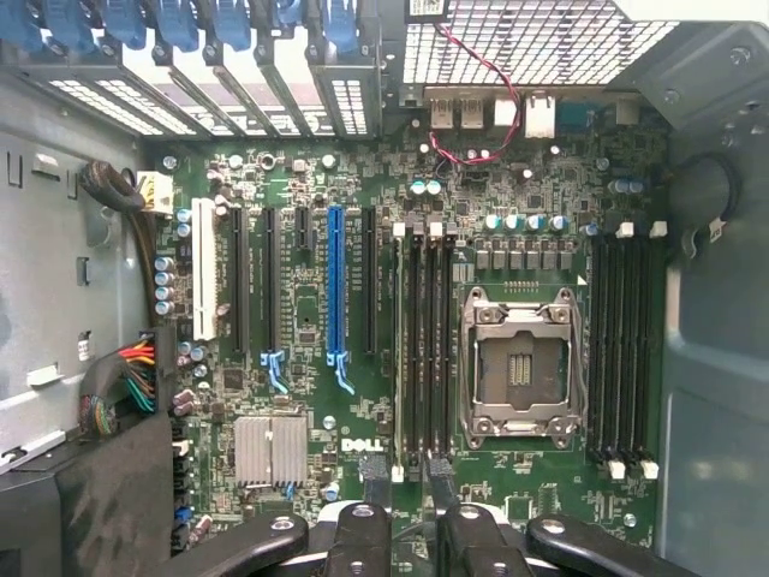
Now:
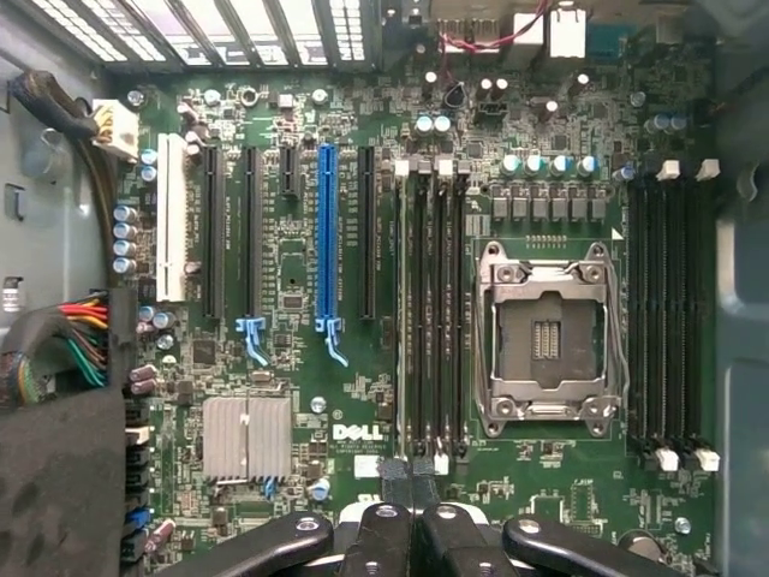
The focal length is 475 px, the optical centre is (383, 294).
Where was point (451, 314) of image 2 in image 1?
[440, 348]
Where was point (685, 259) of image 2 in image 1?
[639, 301]
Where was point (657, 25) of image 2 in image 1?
[618, 106]
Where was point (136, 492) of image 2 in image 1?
[180, 494]
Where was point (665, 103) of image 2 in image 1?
[626, 167]
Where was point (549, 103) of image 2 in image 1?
[525, 171]
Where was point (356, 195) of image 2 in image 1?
[360, 247]
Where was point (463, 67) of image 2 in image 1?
[452, 136]
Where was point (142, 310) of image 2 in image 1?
[181, 346]
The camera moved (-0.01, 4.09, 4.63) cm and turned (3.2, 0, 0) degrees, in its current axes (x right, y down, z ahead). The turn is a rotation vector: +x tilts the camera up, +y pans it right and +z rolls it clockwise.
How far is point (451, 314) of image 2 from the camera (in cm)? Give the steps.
Match in image 1: (440, 348)
Lens distortion: small
With the camera's turn undone = (440, 348) rotated by (-3.2, 0, 0) degrees = (440, 375)
Disparity in y = 375 - 314 = 61 px
Pixels from centre = 375 - 294 = 81 px
Depth = (focal length · move down - pixels from centre · move ahead) / disparity = (475 · 4.09 - 81 · 4.63) / 61 = (1942.75 - 375.03) / 61 = 1567.72 / 61 = 25.7 cm
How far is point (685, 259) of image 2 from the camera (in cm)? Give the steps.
Match in image 1: (639, 301)
Lens distortion: small
With the camera's turn undone = (639, 301) rotated by (-3.2, 0, 0) degrees = (640, 328)
Disparity in y = 328 - 259 = 69 px
Pixels from centre = 328 - 294 = 34 px
Depth = (focal length · move down - pixels from centre · move ahead) / disparity = (475 · 4.09 - 34 · 4.63) / 69 = (1942.75 - 157.42) / 69 = 1785.33 / 69 = 25.9 cm
